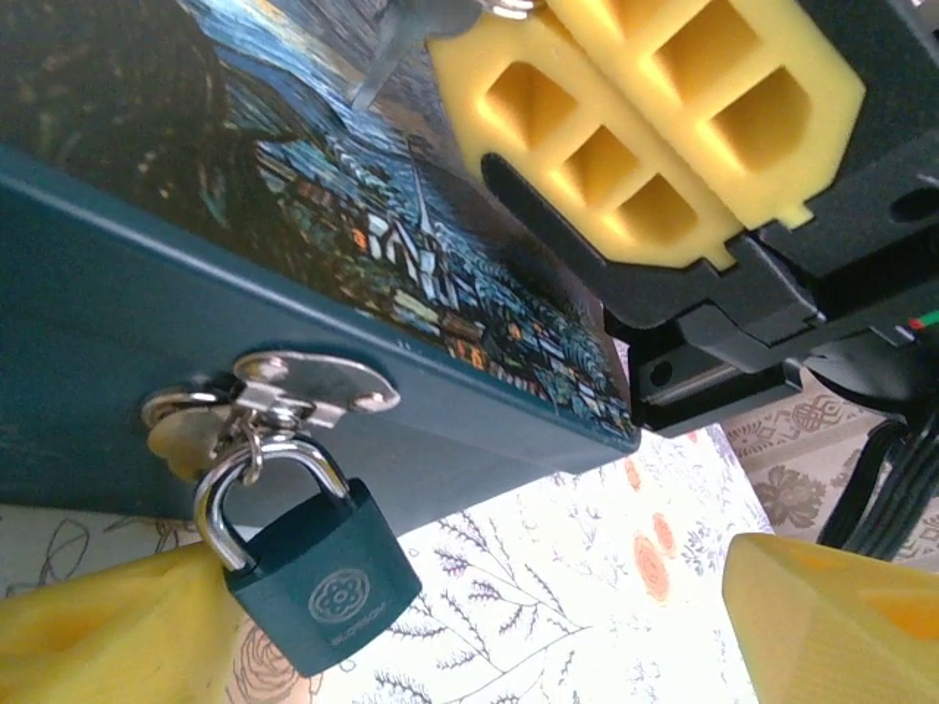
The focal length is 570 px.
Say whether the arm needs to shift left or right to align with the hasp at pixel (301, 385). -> Left.
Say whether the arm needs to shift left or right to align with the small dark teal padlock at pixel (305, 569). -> Left.
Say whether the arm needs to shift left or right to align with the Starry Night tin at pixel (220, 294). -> Left.
